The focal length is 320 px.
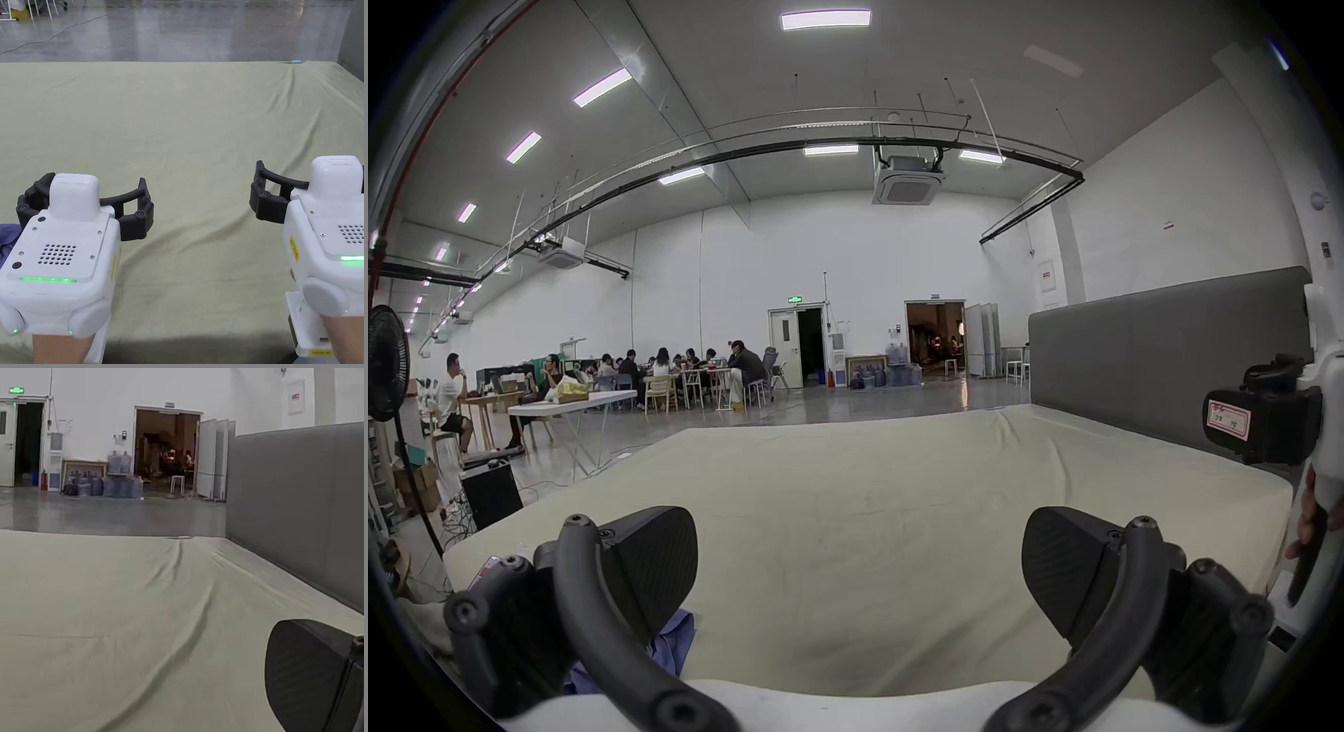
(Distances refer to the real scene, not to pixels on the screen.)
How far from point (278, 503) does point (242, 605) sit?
0.486 meters

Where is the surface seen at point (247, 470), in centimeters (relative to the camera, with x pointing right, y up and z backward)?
(29.9, 33.6, -137.3)

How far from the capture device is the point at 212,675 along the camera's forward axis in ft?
1.862

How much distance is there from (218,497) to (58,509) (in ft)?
12.068

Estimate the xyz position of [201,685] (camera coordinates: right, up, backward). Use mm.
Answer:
(44, -238, -541)

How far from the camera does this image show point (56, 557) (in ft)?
3.547

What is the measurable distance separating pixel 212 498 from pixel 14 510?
431.1 centimetres

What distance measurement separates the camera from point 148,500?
21.375 feet

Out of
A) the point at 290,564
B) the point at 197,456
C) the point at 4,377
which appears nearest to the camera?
the point at 290,564

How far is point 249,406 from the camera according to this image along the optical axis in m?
7.196

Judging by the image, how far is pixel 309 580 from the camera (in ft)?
3.356

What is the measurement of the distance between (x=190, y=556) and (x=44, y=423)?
617.0cm

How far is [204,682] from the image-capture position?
54.9 centimetres

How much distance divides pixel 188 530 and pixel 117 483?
8.849 ft

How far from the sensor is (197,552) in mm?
1318

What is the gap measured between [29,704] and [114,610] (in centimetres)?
36.2

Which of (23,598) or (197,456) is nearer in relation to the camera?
(23,598)

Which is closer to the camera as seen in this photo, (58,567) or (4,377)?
(58,567)

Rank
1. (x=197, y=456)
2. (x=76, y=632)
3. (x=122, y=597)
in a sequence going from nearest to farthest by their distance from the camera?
(x=76, y=632)
(x=122, y=597)
(x=197, y=456)

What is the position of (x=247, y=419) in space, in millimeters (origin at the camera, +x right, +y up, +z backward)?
(1719, 3068, -7281)

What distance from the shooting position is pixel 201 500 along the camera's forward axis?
22.924 feet

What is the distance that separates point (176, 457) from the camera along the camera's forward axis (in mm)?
7596

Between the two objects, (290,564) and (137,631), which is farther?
(290,564)
